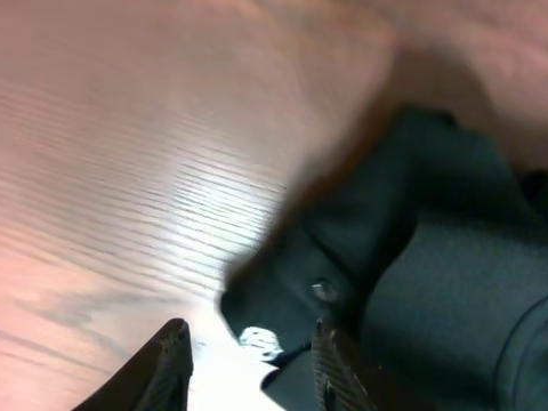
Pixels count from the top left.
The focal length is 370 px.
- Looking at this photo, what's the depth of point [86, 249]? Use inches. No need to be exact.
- About 9 inches
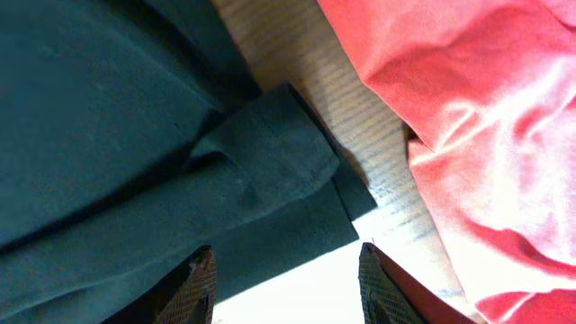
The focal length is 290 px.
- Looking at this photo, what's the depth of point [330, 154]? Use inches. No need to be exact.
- About 6 inches
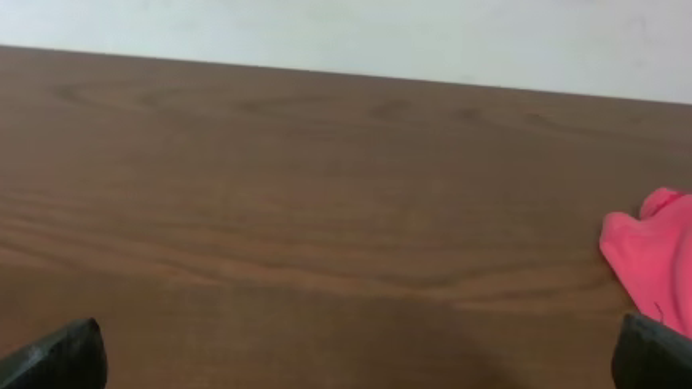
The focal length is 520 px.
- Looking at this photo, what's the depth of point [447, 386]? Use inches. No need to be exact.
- About 11 inches
